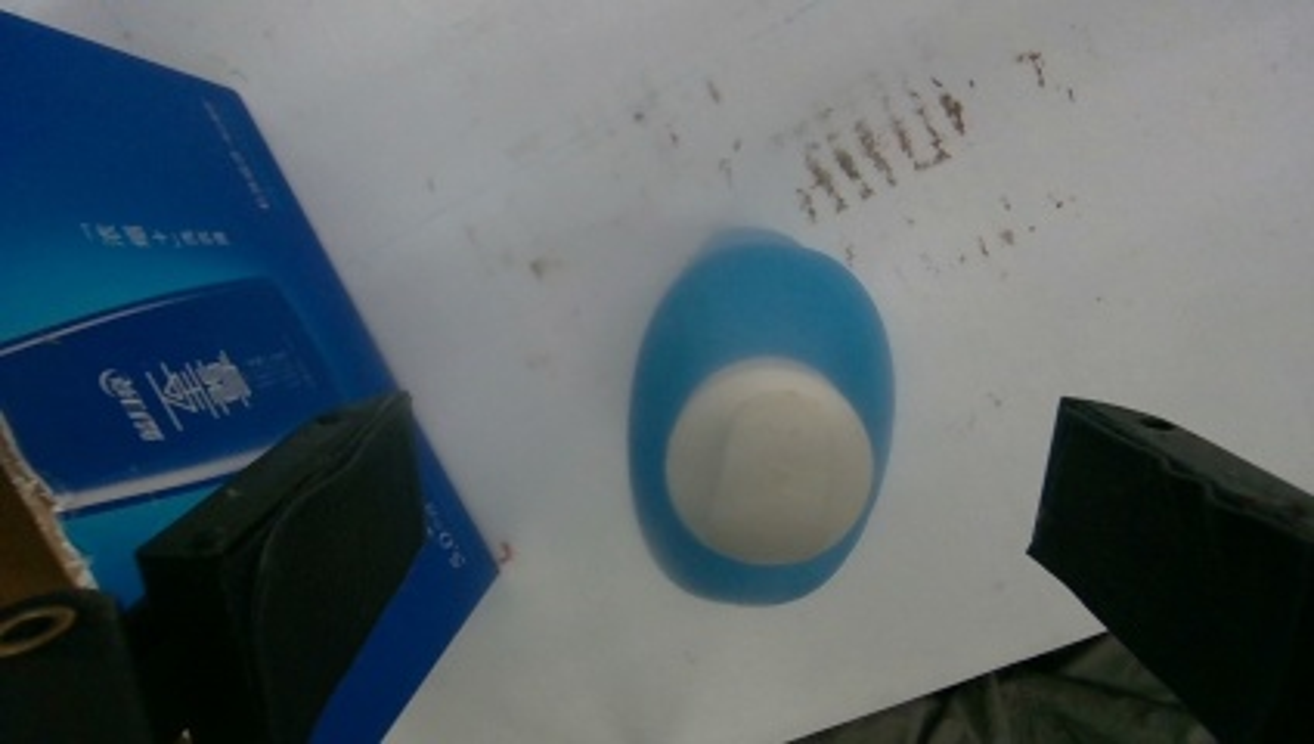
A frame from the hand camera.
The box at column 184, row 336 stays put; if you carried the white cap at column 770, row 451 there, would you move it right or left across the image?
left
Is the white cap at column 770, row 451 over 1 centimetre across? Write 1 for yes and 0 for no.
1
Against the box at column 184, row 336, is the white cap at column 770, row 451 farther from or nearer to the camera? Reply farther or closer.
closer
quick one: in the image, would the box at column 184, row 336 go down or up to get to the white cap at column 770, row 451?
down
